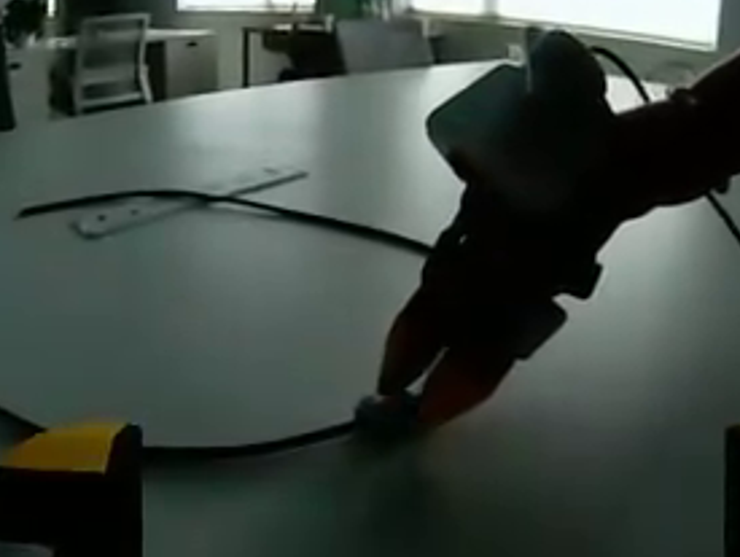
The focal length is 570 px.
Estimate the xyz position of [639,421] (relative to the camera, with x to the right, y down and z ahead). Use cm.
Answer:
(15.1, 8.8, 29.6)

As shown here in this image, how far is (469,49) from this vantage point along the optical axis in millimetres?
2751

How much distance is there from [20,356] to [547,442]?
0.34 metres

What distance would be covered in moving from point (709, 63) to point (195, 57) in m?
3.12

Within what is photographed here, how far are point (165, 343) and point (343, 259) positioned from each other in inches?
7.06

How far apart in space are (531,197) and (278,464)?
0.18m

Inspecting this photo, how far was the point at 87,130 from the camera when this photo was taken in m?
0.90

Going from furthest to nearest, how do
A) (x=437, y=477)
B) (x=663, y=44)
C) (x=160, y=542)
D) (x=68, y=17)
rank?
1. (x=68, y=17)
2. (x=663, y=44)
3. (x=437, y=477)
4. (x=160, y=542)

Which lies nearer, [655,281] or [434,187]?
[655,281]

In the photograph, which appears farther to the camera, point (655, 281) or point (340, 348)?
point (655, 281)

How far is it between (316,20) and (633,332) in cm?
347.6

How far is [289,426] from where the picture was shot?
0.993 ft

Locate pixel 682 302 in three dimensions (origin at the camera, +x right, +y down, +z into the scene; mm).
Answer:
(251, 28, 413)

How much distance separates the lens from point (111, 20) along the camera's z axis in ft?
9.56

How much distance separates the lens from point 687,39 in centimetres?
200.4

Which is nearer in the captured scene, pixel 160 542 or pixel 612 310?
pixel 160 542

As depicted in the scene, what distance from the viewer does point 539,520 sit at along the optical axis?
24.1 cm

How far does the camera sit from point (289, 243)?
51.8cm

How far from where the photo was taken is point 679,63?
203.2cm

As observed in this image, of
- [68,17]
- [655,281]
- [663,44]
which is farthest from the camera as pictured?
[68,17]

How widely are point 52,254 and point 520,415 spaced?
42.2 cm

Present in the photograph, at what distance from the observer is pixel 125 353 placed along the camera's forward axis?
1.153ft

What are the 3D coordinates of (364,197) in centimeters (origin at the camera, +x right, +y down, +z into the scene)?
(-0.6, -9.0, 62.8)
